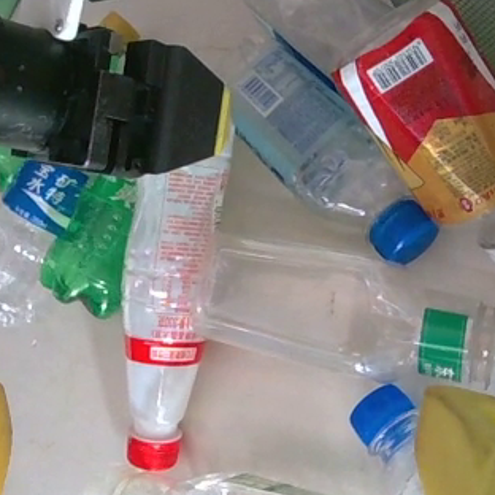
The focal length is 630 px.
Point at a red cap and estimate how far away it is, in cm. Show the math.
Position in the image: (153, 451)
Edges: (127, 452), (178, 454)
Apparent span = √((178 - 127)² + (454 - 452)²) = 51 px
Real span ≈ 2.9 cm
Distance = focal length · real span / apparent span = 630 · 2.9 / 51 = 35.8 cm
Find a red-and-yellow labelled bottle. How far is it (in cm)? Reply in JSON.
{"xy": [438, 121], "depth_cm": 26.2}
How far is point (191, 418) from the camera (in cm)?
37.1
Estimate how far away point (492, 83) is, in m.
0.263
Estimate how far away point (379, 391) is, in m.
0.296
